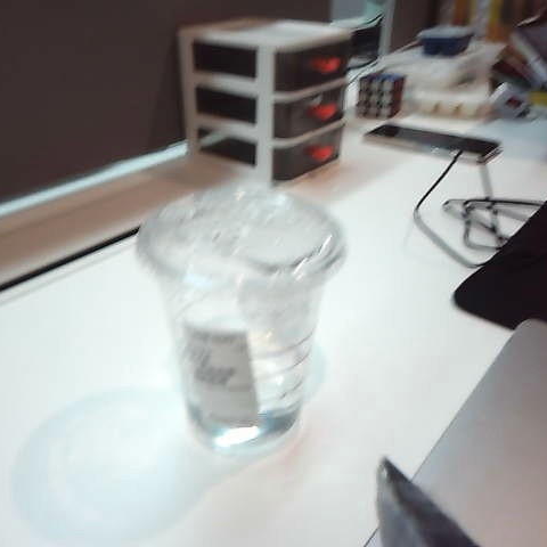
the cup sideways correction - 0.7 in right
